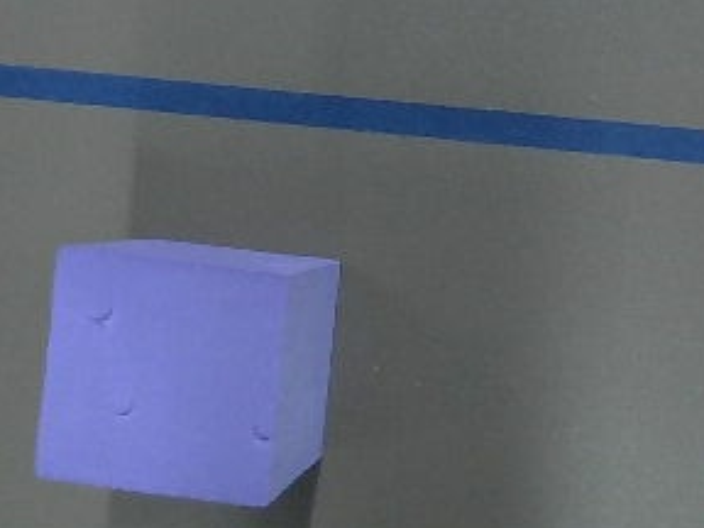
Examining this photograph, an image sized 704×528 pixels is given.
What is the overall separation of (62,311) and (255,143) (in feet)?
0.27

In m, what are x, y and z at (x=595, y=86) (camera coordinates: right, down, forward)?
(0.071, -0.052, 0.326)

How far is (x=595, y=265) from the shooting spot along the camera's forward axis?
328 mm

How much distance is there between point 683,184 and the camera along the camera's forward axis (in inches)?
12.67

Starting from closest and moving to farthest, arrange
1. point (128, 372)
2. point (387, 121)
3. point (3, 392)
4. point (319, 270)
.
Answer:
1. point (128, 372)
2. point (319, 270)
3. point (387, 121)
4. point (3, 392)

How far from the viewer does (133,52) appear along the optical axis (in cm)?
35.4

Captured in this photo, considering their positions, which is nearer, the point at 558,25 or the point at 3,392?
the point at 558,25

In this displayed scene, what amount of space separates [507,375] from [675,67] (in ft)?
0.34

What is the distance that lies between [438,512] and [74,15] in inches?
7.39

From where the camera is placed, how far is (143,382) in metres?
0.29

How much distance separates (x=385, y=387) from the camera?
1.127 ft

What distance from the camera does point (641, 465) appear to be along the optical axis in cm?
32.9

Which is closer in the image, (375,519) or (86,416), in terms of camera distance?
(86,416)

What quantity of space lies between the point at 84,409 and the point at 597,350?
14.3 centimetres

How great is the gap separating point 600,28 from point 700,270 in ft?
0.25

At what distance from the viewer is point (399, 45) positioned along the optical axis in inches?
13.27

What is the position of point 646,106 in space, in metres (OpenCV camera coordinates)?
(0.086, -0.046, 0.323)

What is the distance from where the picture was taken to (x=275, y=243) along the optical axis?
13.72 inches

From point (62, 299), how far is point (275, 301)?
0.180ft

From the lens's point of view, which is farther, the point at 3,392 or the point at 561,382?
the point at 3,392

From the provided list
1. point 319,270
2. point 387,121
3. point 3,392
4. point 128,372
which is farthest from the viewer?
point 3,392

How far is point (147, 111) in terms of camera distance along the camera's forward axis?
13.95 inches

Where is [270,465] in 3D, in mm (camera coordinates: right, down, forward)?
(-20, 50, 289)
